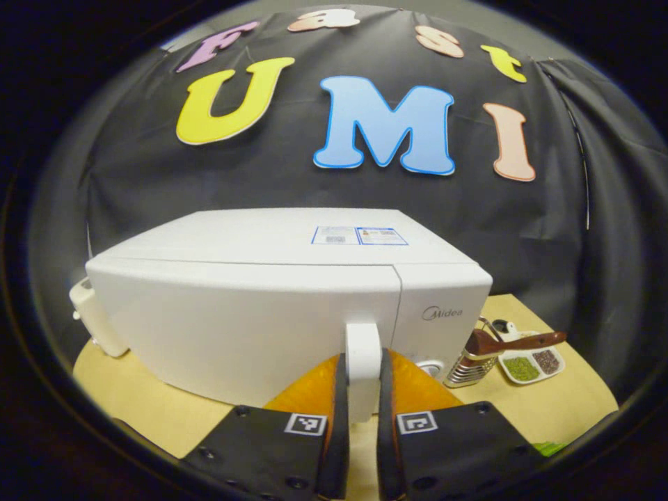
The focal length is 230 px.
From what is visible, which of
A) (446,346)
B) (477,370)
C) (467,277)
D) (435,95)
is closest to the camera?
(467,277)

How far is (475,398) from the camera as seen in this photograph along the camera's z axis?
229 mm

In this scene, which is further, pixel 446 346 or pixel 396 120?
pixel 396 120

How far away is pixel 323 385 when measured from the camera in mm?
95

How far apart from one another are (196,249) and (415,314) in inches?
7.84

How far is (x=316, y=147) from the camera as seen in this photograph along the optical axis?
1.520 ft

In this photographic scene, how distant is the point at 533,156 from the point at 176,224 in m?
0.913

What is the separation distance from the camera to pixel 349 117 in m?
0.440

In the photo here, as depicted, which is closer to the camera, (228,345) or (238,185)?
(228,345)

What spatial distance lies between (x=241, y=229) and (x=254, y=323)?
0.495ft

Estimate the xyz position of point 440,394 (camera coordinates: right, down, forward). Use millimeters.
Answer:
(46, 75, 72)

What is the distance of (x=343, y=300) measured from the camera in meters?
0.135

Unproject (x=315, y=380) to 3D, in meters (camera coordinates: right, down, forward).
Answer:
(-0.012, 0.079, 0.100)

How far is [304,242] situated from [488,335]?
304 millimetres

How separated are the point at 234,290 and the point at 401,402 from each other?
0.120 meters

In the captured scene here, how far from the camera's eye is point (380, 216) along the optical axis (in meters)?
0.325

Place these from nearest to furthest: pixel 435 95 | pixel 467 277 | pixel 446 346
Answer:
pixel 467 277
pixel 446 346
pixel 435 95

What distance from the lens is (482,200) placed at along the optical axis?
47.6cm

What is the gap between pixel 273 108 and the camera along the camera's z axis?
425mm

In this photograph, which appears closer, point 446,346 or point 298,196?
point 446,346

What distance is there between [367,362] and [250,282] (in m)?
0.091

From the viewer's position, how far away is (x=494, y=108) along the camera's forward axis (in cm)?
39.7

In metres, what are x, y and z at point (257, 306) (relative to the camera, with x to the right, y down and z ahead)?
(-0.051, 0.041, 0.136)
